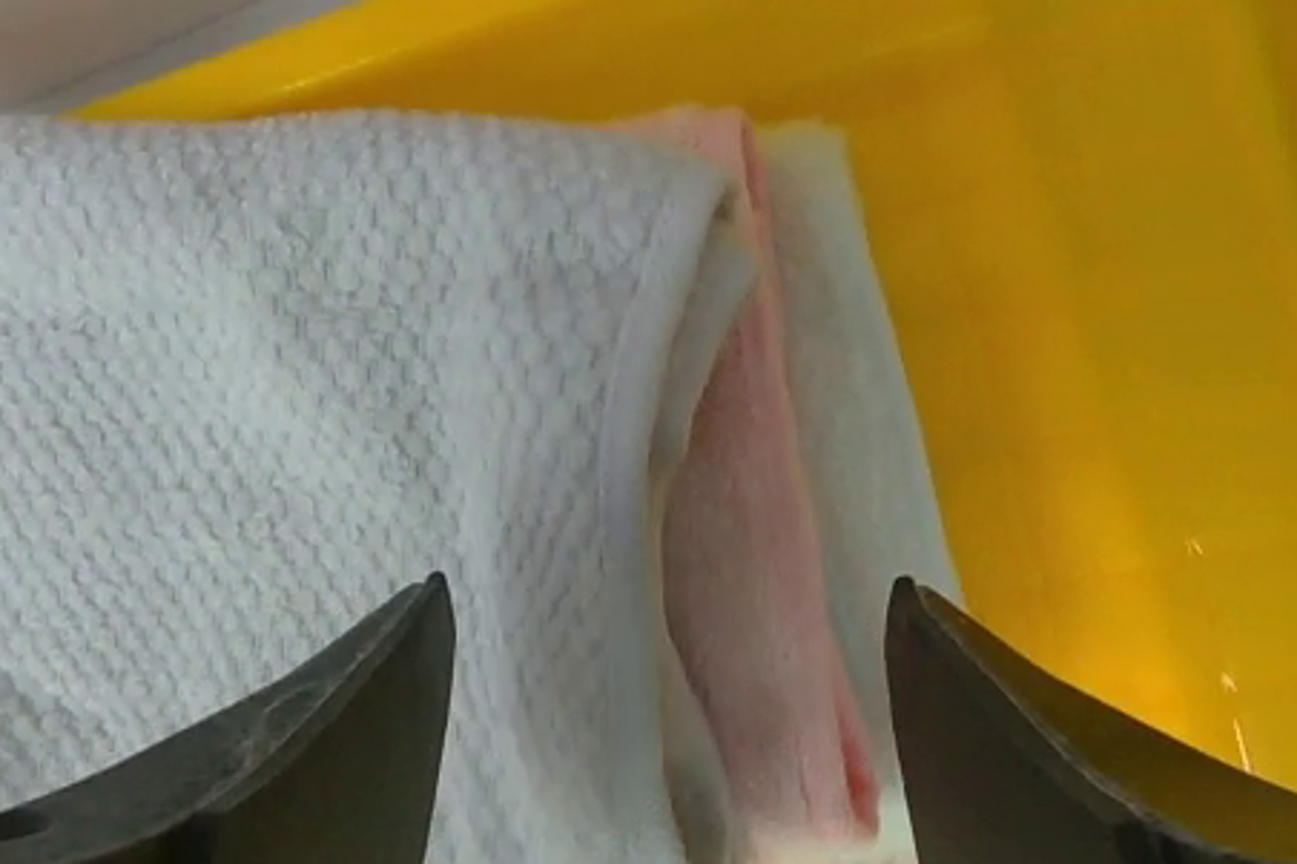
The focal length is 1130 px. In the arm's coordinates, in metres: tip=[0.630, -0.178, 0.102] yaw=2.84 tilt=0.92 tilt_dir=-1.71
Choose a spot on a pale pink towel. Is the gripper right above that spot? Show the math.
Pale pink towel: pixel (738, 541)
Where the gripper would land: (681, 606)
Error right in the image ≈ 0.007 m
Error up in the image ≈ 0.008 m
Image right, in the arm's axes = (cos(yaw), sin(yaw)) = (cos(2.84), sin(2.84)) = (-0.955, 0.297)
Image up, in the arm's axes = (-sin(yaw), cos(yaw)) = (-0.297, -0.955)
Move = error right × image right + error up × image up = 0.007 × (-0.955, 0.297) + 0.008 × (-0.297, -0.955) = (-0.009, -0.006) m
New position = tip + move = (0.630, -0.178) + (-0.009, -0.006) = (0.621, -0.184) m
Distance to move = √((-0.009)² + (-0.006)²) = 0.011 m
Lined up (within 0.02 m)? 0.011 < 0.02, so yes
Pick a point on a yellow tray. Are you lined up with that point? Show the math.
Yellow tray: pixel (1180, 50)
Where the gripper would land: (681, 606)
Error right in the image ≈ 0.081 m
Error up in the image ≈ 0.095 m
Image right, in the arm's axes = (cos(yaw), sin(yaw)) = (cos(2.84), sin(2.84)) = (-0.955, 0.297)
Image up, in the arm's axes = (-sin(yaw), cos(yaw)) = (-0.297, -0.955)
Move = error right × image right + error up × image up = 0.081 × (-0.955, 0.297) + 0.095 × (-0.297, -0.955) = (-0.106, -0.067) m
New position = tip + move = (0.630, -0.178) + (-0.106, -0.067) = (0.524, -0.245) m
Distance to move = √((-0.106)² + (-0.067)²) = 0.125 m
Lined up (within 0.02 m)? 0.125 ≥ 0.02, so no
